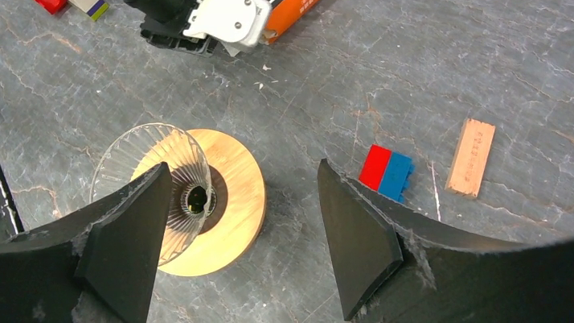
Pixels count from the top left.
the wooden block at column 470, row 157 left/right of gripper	right
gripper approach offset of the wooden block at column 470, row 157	106 mm
